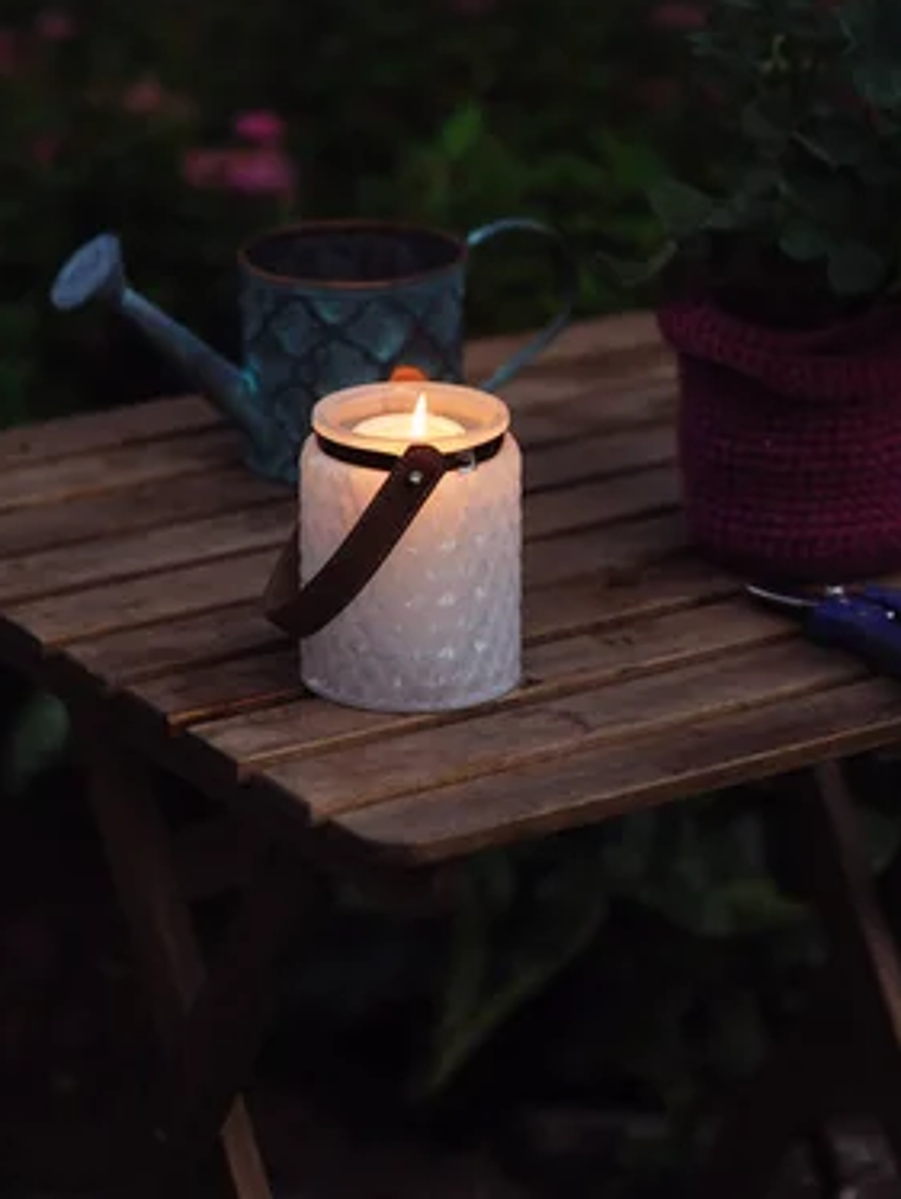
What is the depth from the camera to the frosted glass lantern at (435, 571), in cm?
187.5
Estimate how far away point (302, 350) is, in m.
2.229
